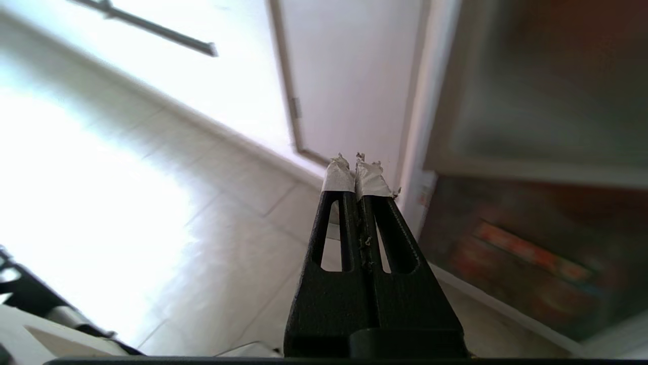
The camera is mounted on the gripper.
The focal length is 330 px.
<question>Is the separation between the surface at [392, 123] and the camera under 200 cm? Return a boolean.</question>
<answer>true</answer>
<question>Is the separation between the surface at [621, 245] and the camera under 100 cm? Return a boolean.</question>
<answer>true</answer>
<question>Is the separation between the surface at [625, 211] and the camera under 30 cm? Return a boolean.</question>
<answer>false</answer>
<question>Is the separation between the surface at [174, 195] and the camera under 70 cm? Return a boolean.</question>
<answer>false</answer>
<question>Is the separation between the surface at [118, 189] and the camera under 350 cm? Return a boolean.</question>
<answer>true</answer>
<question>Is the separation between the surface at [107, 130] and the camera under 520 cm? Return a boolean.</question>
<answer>true</answer>
